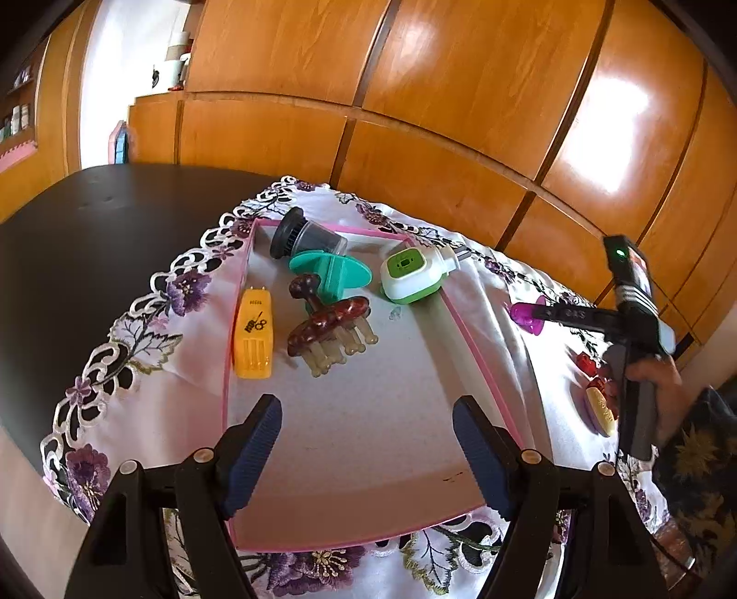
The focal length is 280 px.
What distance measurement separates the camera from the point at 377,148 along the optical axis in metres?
0.459

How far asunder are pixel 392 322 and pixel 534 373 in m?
0.183

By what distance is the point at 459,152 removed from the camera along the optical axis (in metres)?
0.444

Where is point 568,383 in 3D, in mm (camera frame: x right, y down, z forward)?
(273, 83, 304)

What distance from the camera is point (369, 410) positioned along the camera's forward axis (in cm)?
19.5

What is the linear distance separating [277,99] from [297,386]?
52.2 cm

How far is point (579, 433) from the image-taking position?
0.243 m

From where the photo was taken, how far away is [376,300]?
11.15 inches

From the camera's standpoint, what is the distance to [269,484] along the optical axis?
138 millimetres

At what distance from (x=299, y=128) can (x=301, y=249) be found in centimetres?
35.3

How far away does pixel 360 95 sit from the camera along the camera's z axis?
0.388 metres

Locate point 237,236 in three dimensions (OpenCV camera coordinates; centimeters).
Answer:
(-15.3, -10.2, 30.3)

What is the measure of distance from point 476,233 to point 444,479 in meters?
0.525

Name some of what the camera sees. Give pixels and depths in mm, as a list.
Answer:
- brown pronged massager [330, 327]: 173 mm
- dark cylinder [304, 237]: 257 mm
- yellow case [254, 341]: 171 mm
- pink-rimmed tray [475, 350]: 230 mm

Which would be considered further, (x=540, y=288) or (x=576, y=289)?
(x=576, y=289)

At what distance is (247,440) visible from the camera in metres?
0.080

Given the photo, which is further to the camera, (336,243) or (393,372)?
(336,243)

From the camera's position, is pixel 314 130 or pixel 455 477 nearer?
pixel 455 477
